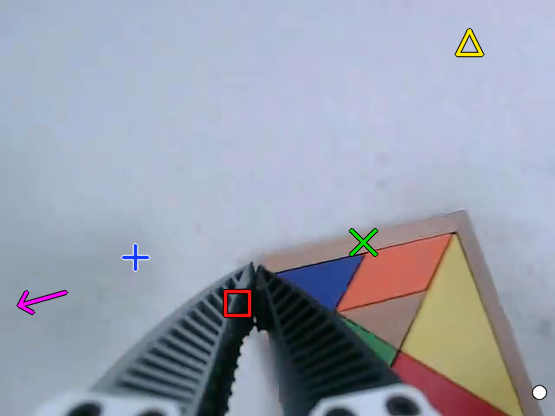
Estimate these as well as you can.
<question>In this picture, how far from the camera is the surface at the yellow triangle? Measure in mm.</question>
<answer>I'd estimate 209 mm.</answer>
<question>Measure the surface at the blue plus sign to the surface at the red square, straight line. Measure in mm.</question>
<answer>Roughly 102 mm in a straight line.</answer>
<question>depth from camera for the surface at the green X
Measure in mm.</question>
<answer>It's about 196 mm away.</answer>
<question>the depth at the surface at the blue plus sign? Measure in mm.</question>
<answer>It's roughly 196 mm from the lens.</answer>
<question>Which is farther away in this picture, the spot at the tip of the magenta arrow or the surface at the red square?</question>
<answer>That's the spot at the tip of the magenta arrow.</answer>
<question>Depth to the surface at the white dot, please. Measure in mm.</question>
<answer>It's roughly 192 mm from the lens.</answer>
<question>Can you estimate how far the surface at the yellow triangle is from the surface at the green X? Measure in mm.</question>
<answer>Around 120 mm, point to point.</answer>
